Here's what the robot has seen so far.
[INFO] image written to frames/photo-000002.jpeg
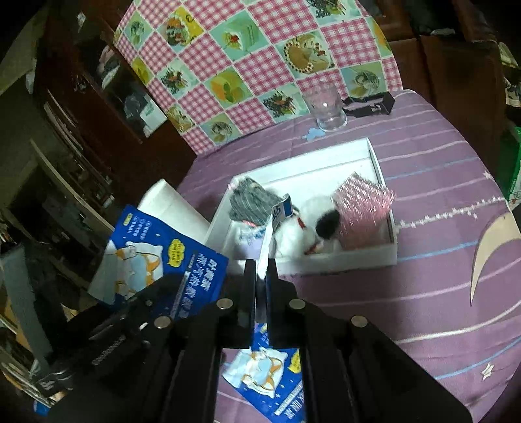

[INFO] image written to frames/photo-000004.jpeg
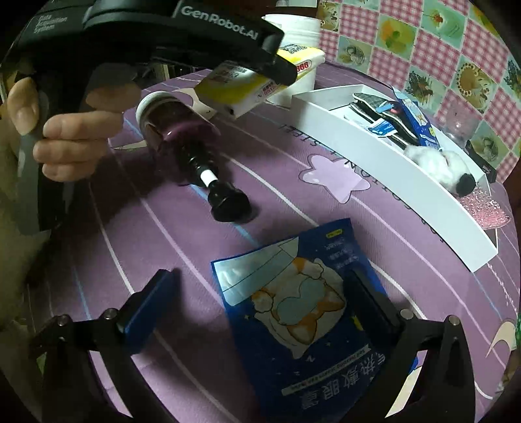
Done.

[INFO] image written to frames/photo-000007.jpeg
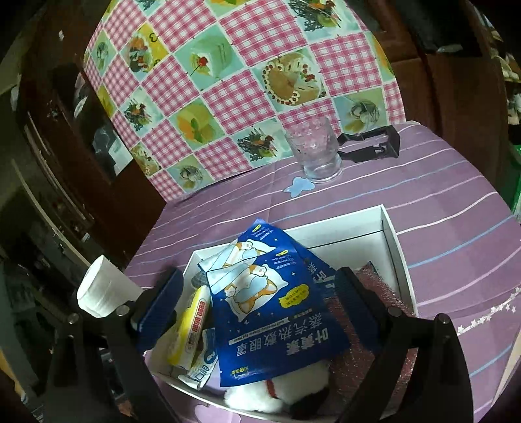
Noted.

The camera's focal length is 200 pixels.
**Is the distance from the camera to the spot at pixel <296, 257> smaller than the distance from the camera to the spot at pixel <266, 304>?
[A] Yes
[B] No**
B

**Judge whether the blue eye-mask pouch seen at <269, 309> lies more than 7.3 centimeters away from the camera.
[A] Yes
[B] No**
A

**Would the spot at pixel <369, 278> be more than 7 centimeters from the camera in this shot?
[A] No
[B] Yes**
B

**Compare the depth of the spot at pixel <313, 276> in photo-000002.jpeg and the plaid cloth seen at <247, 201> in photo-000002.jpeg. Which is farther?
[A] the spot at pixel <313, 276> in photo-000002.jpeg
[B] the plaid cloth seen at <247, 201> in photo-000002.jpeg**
B

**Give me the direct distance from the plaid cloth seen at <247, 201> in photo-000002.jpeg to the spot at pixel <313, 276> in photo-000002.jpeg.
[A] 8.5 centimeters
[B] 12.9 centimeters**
B

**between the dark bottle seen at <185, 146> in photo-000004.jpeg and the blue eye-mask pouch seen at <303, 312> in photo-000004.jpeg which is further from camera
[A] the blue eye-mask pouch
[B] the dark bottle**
B

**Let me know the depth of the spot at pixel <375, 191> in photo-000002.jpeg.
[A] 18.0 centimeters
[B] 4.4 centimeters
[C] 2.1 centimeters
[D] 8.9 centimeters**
A

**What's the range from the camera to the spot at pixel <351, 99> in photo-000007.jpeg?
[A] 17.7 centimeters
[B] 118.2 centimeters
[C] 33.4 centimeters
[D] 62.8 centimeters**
C

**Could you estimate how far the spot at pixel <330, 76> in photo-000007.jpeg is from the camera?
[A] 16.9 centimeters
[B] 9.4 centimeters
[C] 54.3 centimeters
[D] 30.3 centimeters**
D

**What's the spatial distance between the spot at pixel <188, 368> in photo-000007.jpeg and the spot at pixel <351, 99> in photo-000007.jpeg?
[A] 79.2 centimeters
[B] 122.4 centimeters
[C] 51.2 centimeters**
C

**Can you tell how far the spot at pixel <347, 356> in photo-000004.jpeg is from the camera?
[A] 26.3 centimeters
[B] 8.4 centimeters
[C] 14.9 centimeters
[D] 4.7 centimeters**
B

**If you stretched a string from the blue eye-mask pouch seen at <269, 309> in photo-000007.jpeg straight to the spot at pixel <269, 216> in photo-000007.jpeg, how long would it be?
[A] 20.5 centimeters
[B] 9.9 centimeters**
A

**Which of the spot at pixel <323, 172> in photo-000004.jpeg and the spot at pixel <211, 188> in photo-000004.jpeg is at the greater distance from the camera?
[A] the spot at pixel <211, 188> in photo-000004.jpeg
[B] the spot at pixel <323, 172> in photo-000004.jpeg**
B

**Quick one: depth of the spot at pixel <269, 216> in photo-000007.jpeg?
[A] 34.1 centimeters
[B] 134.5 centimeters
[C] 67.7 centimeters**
A

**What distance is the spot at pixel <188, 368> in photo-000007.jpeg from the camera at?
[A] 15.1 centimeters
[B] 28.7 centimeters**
A

